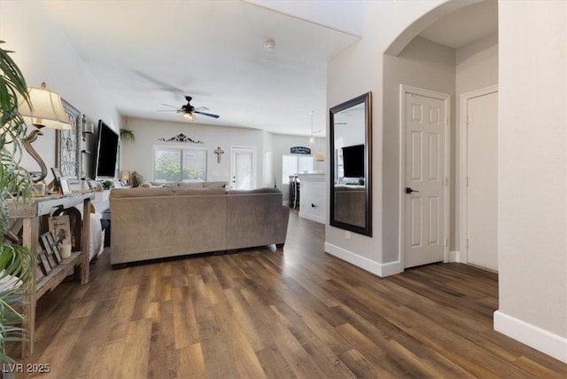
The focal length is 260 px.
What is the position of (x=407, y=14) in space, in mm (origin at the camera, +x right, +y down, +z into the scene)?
(1173, -1644, 2432)

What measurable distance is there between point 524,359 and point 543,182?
40.3 inches

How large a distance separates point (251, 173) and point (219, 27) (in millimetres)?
6116

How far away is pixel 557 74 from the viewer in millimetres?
1479

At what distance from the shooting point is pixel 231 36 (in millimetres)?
3016

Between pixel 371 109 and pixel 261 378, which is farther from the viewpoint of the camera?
pixel 371 109

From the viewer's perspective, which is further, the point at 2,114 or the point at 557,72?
the point at 557,72

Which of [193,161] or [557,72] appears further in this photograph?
[193,161]

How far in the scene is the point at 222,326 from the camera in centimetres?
178

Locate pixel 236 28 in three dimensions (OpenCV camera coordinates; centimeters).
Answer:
(-51, -177, 285)

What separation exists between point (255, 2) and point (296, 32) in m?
0.59

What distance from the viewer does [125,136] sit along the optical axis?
686 centimetres

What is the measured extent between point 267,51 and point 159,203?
234 cm

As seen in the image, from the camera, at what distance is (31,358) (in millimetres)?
1443

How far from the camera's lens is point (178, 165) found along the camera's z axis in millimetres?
7668

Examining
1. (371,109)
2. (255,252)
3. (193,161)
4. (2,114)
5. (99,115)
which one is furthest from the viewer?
(193,161)

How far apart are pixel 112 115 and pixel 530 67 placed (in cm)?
672

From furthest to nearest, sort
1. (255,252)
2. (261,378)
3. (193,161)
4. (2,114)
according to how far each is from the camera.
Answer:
(193,161) → (255,252) → (261,378) → (2,114)

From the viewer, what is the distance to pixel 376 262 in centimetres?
276

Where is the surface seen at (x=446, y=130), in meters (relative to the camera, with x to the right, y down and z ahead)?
(1.98, -0.72, 3.14)

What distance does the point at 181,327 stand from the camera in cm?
177

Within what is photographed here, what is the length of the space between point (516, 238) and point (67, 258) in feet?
11.2

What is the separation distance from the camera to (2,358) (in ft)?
2.65
